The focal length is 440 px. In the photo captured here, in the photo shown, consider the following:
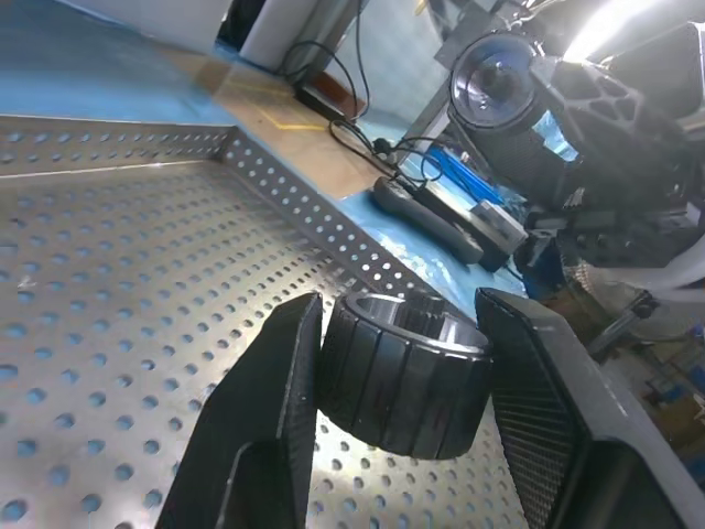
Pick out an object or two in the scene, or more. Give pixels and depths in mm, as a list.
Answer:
- metal roller (407,373): 79 mm

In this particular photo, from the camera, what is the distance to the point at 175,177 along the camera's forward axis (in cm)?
34.2

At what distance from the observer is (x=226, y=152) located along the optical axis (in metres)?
0.42

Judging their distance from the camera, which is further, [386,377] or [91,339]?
[91,339]

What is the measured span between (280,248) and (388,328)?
0.934 ft

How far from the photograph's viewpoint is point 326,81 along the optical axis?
934 millimetres

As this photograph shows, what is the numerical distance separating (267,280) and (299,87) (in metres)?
0.69

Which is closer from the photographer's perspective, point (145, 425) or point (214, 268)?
point (145, 425)

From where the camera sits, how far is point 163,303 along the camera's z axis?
0.742 ft

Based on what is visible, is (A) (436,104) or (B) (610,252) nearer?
(B) (610,252)

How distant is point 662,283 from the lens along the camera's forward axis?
20.7cm

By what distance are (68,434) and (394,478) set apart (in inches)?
6.23

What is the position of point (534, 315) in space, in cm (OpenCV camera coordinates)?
(3.4, 0.9, 8.0)

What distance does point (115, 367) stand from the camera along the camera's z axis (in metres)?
0.18

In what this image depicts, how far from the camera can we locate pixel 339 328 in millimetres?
86

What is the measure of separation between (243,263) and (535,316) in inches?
9.91

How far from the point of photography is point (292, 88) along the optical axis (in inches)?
36.41

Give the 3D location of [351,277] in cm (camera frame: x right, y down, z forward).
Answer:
(0.0, 0.9, 39.7)
